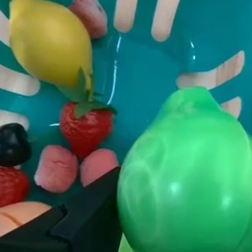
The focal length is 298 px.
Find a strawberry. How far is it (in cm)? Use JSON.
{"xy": [85, 130], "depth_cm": 16.9}
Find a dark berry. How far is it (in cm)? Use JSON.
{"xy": [8, 145], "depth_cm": 16.7}
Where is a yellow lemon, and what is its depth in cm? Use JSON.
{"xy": [48, 38], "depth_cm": 15.4}
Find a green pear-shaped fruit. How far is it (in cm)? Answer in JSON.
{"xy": [195, 190], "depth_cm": 7.3}
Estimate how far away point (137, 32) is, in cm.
21.0
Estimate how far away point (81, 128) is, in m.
0.17
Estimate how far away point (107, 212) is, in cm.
8.0
